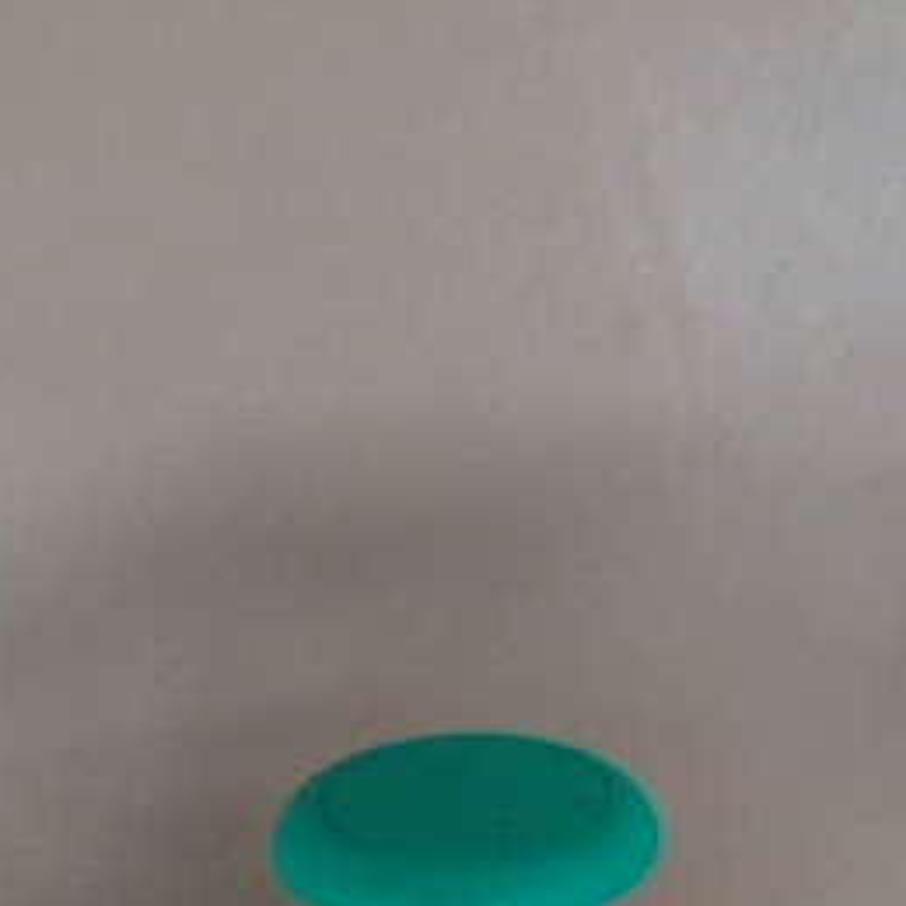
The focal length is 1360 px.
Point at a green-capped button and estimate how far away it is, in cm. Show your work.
Position in the image: (459, 844)
Edge pixels: (274, 848), (655, 848)
Size in pixels = 655 - 274 = 381 px
Actual size ≈ 3.8 cm
Distance = focal length · actual size / size in pixels = 1360 · 3.8 / 381 = 13.6 cm
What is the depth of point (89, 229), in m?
0.286
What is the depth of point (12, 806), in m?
0.308
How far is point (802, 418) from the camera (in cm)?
29.0
